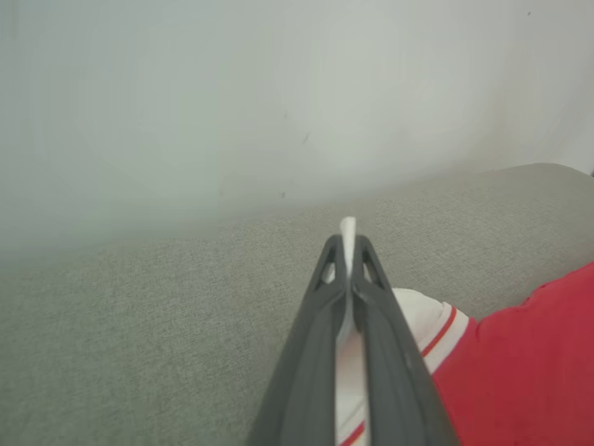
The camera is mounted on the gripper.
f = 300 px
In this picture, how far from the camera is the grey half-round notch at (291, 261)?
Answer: not found
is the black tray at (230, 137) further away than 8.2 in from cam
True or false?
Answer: no black tray in view
